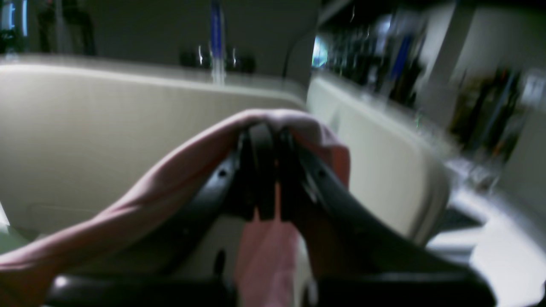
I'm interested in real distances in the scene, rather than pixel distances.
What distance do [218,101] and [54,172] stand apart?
1.431 feet

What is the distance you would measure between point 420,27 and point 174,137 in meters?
4.553

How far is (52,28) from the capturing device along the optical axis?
1.336m

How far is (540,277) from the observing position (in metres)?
0.689

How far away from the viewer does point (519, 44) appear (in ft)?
10.852

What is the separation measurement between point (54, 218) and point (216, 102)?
543 millimetres

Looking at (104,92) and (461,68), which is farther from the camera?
(461,68)

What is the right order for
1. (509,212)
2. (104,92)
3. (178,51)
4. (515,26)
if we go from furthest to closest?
(515,26) → (178,51) → (509,212) → (104,92)

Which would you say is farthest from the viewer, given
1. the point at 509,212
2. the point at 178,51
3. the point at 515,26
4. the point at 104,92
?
the point at 515,26

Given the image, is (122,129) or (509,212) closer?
(122,129)

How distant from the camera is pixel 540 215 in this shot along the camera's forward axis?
966mm

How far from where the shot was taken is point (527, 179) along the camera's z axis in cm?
105.1

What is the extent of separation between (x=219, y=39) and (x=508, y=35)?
443.1 centimetres

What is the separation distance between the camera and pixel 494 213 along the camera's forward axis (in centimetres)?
99.2

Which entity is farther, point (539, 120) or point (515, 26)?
point (515, 26)

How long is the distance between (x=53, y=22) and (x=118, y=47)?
14.56 inches

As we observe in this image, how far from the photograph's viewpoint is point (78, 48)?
1.389 meters

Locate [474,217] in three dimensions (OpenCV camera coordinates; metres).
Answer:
(0.820, 0.261, 0.947)

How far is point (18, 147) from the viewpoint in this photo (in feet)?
1.662

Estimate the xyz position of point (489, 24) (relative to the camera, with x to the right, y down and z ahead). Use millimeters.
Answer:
(3272, -1959, 3487)

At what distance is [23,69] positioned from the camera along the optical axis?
17.40 inches

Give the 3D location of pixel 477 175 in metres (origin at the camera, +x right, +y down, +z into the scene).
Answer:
(1.085, 0.118, 1.236)

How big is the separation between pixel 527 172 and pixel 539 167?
55 mm
